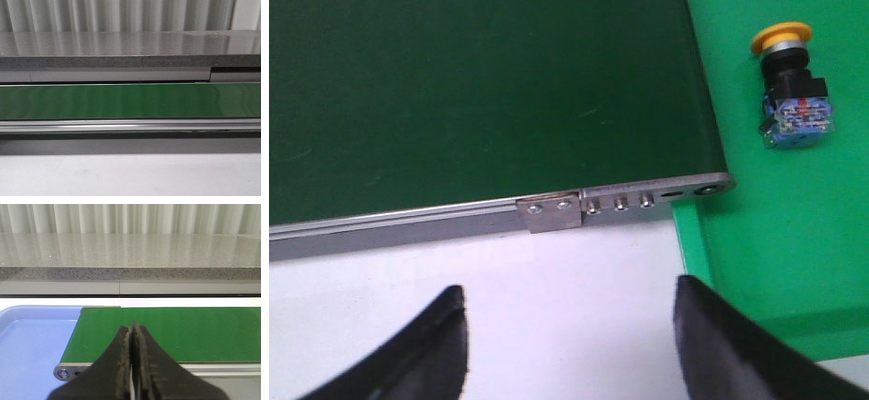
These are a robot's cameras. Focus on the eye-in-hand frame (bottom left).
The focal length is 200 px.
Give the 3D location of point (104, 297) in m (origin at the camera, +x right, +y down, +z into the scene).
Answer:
(-0.079, 0.014, 0.598)

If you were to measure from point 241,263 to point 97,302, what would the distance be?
16.92 inches

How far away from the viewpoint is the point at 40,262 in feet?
1.93

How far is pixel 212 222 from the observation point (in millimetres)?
1039

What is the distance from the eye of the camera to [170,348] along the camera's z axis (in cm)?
29.1

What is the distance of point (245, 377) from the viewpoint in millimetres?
276

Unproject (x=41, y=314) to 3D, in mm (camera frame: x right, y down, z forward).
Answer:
(-210, 51, 475)

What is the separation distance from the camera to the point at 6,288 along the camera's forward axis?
583 mm

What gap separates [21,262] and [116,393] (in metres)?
0.63

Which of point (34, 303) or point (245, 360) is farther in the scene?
point (34, 303)

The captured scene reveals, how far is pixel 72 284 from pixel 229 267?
0.45 meters

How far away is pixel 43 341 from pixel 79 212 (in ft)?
2.51

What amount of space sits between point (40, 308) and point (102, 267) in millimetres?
190

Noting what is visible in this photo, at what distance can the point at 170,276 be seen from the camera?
1.875 feet

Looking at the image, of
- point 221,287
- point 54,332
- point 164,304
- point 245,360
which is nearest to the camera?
point 245,360

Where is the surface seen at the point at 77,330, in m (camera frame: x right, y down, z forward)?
(-0.088, 0.062, 0.332)

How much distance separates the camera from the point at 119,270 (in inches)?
22.10

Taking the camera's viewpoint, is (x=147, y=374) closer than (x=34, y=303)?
Yes

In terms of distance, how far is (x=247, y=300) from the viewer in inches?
21.52

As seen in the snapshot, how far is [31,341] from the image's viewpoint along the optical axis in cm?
40.7

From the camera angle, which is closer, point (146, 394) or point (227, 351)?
point (146, 394)

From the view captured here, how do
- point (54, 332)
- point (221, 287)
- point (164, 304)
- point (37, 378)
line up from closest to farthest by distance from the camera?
point (37, 378)
point (54, 332)
point (164, 304)
point (221, 287)

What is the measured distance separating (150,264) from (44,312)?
307mm
